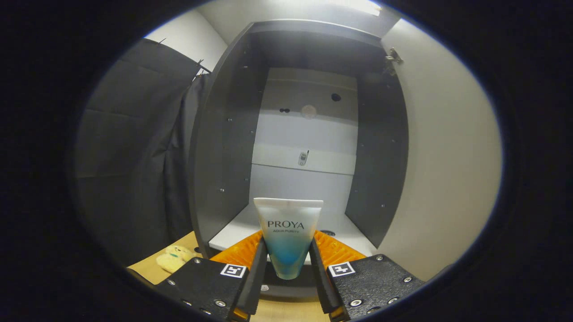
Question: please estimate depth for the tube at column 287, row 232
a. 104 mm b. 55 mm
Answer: a.

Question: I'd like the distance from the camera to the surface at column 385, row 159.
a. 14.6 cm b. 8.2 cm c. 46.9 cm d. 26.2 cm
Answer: d.

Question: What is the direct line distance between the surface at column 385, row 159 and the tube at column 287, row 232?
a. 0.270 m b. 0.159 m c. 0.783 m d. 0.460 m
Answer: a.

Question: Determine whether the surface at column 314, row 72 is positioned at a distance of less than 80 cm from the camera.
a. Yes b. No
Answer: a.

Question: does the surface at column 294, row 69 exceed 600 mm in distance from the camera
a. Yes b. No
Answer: b.

